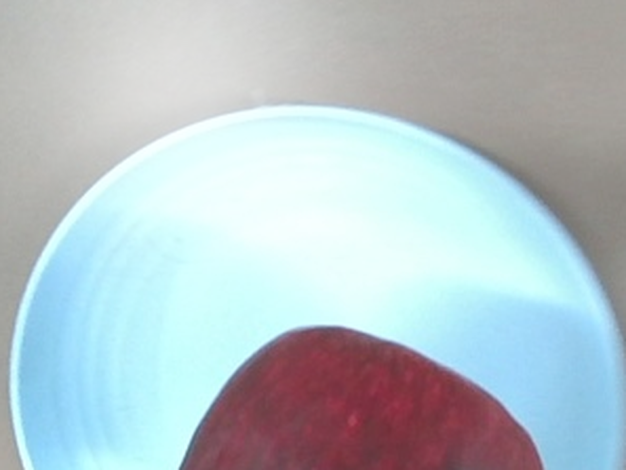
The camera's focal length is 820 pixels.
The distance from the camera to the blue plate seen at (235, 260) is 28 cm.
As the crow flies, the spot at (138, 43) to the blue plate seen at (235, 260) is 8 cm.
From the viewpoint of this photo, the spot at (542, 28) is 26 cm away.
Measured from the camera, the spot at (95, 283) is 28 cm away.
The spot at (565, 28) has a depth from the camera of 25 cm.
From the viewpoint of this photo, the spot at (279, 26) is 27 cm away.
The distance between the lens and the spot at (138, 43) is 28 cm.
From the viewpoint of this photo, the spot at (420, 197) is 26 cm away.
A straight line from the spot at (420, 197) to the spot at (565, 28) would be 7 cm long.
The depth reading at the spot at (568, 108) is 26 cm.
